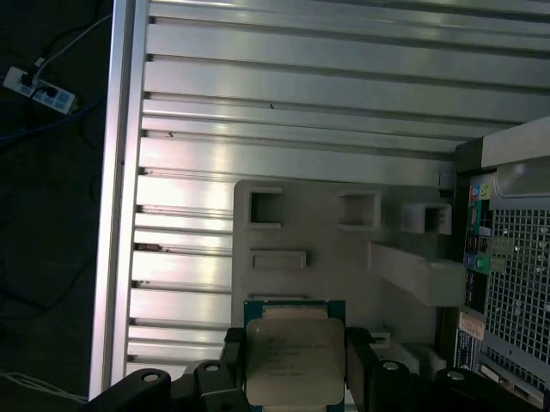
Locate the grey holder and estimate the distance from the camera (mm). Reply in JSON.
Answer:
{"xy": [344, 250], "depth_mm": 355}

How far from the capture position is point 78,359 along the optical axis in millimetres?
1161

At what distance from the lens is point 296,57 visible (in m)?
0.357

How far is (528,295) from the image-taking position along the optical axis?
26.1 centimetres

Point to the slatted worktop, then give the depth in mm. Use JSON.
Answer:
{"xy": [301, 85], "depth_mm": 358}

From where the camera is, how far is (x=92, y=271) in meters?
1.149

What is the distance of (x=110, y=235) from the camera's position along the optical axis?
0.352 meters

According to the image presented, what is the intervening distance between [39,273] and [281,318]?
1.293 metres

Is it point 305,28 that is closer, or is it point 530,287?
point 530,287

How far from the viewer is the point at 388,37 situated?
1.183ft

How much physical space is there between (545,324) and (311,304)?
204mm

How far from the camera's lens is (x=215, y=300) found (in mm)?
358

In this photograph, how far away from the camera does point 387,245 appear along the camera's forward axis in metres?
0.332

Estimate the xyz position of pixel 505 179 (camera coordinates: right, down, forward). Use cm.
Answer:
(20.7, -2.8, 30.0)

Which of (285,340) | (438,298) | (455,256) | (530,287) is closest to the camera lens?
(285,340)

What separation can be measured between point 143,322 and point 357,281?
9.03 inches

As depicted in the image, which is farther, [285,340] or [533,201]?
[533,201]

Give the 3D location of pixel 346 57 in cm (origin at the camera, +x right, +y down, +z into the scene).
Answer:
(7.7, -16.3, 35.9)

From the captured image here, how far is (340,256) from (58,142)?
1144 mm

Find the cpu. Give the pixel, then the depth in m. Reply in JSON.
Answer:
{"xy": [290, 357], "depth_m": 0.147}
